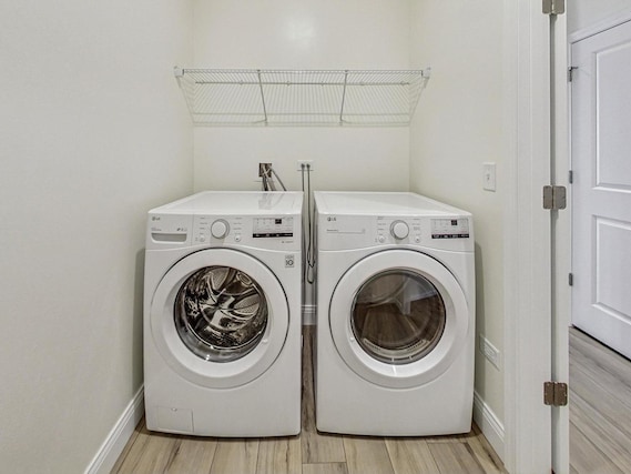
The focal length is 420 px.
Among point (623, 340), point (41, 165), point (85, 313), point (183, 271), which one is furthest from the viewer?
point (623, 340)

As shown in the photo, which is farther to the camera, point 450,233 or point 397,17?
point 397,17

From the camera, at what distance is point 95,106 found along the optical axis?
1.40 m

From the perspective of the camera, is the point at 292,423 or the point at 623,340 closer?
the point at 292,423

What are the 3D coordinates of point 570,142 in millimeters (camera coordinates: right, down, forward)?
(1586, -586, 2635)

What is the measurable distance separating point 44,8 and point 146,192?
0.86 m

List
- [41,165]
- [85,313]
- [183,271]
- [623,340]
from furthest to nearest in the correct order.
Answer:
[623,340] > [183,271] > [85,313] > [41,165]

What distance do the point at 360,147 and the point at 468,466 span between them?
75.0 inches

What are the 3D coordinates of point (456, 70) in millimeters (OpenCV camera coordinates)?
(655, -774, 1965)

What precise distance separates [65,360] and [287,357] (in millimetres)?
754

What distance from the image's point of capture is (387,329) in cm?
172

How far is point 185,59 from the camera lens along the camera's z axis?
8.19 feet

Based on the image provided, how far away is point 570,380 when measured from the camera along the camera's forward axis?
2.14 meters

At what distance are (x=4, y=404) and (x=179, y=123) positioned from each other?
176 cm

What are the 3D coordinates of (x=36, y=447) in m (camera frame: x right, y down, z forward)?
(-0.72, 0.55, 1.08)

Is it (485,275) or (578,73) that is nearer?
(485,275)

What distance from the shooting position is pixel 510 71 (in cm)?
146

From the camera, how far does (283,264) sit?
5.28 ft

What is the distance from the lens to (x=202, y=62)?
105 inches

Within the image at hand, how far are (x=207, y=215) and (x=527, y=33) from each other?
1.28 meters

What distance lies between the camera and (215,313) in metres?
1.75

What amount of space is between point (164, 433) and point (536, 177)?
171 centimetres

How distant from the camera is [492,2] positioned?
1.59 meters
